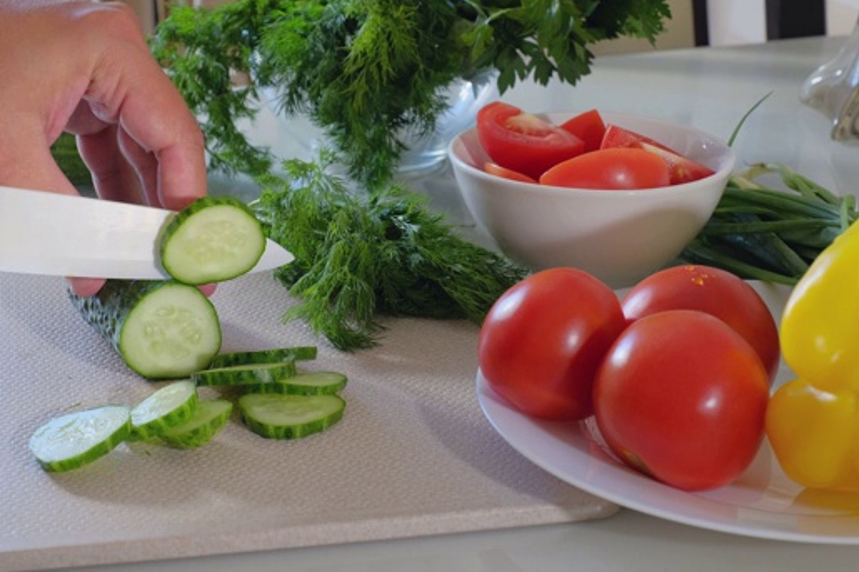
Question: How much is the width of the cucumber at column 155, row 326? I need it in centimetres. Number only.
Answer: 4

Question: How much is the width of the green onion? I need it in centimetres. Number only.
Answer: 6

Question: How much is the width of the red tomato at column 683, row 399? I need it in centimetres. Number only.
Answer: 7

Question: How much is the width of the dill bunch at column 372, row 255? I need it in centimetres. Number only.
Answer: 8

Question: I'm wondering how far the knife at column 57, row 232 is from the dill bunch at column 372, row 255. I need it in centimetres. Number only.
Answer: 17

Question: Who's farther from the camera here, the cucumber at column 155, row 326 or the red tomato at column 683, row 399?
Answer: cucumber

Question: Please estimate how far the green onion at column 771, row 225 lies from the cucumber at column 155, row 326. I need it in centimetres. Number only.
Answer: 31

